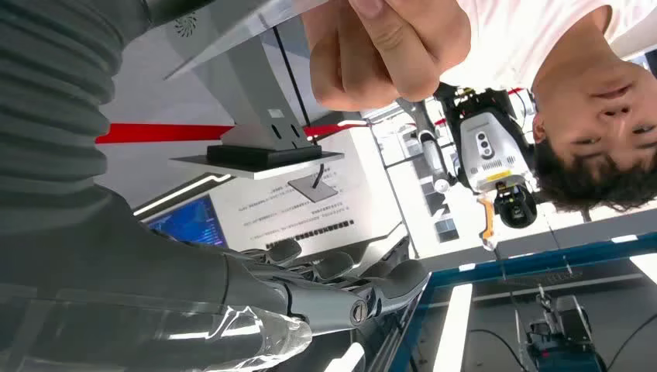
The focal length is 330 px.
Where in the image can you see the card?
(233, 35)

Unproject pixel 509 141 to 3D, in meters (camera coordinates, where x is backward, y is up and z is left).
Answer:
(-1.591, 0.234, -0.874)

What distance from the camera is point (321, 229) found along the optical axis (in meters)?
5.08

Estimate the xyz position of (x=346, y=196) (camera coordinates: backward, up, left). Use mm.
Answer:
(-4991, -93, -292)

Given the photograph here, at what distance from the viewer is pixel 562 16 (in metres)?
0.57

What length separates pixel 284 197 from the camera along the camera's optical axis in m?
5.19

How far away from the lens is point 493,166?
1611 mm

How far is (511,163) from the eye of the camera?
1.59m

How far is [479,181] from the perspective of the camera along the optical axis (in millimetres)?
1685

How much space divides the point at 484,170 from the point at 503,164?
0.296 feet

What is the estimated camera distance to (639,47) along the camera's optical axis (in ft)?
6.63

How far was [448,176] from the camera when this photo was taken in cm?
187.9
